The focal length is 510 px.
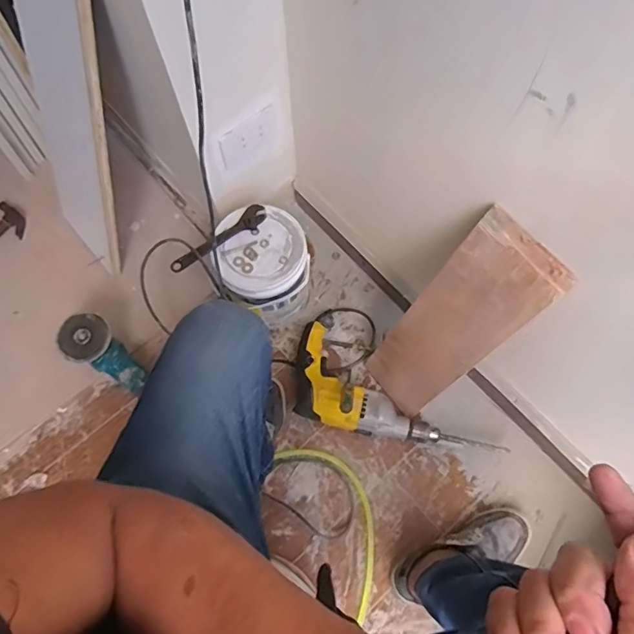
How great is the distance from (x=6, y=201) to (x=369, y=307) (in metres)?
0.852

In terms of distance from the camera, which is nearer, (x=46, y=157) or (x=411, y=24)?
(x=411, y=24)

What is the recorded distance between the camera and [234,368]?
55.7 centimetres

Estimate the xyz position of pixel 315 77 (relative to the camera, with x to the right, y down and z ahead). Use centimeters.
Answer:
(-0.3, -38.6, 81.9)

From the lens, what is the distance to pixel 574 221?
22.61 inches

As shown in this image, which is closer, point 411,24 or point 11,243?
point 411,24

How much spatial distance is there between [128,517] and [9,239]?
1.004 m

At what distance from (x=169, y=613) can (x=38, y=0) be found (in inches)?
37.49

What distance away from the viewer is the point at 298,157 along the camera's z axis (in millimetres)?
1034

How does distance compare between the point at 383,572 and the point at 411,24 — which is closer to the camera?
the point at 411,24

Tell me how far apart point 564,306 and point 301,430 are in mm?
557

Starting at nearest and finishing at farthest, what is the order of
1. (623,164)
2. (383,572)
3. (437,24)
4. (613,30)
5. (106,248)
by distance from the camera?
(613,30) < (623,164) < (437,24) < (383,572) < (106,248)

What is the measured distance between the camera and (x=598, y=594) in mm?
243

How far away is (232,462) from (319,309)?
1.934 ft

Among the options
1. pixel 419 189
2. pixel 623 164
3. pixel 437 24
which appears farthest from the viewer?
pixel 419 189

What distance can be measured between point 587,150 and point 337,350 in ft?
2.098

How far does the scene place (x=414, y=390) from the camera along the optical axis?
94.2 centimetres

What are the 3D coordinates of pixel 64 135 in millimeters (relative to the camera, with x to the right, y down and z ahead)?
(-542, -391, 1093)

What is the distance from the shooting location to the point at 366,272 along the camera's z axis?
107.2cm

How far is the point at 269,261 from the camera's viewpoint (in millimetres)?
900

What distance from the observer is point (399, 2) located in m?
0.572

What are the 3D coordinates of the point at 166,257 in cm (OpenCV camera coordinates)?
(-28.6, -11.3, 97.0)

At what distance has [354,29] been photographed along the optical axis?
653 millimetres
